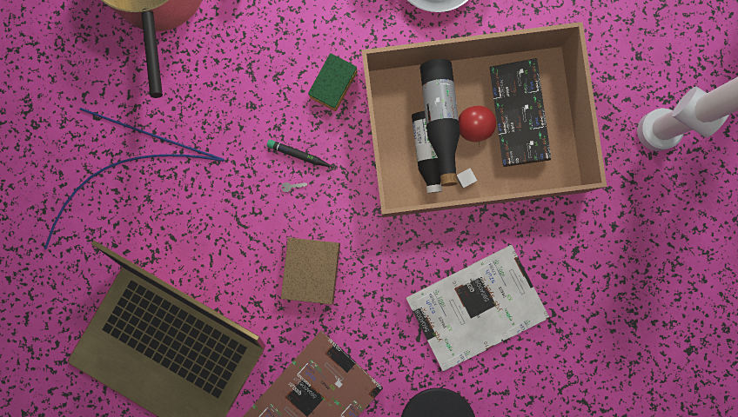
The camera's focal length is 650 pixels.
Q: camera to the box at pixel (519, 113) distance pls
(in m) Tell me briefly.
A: It's about 1.24 metres away.
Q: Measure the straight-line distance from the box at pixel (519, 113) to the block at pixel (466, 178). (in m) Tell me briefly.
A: About 0.16 metres apart.
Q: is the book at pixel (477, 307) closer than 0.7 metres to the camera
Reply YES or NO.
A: NO
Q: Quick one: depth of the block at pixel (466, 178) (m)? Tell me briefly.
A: Close to 1.26 metres.
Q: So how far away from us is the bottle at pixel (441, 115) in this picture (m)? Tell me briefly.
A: It's about 1.18 metres away.
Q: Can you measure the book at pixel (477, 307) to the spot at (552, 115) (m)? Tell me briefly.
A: Estimated: 0.40 metres.
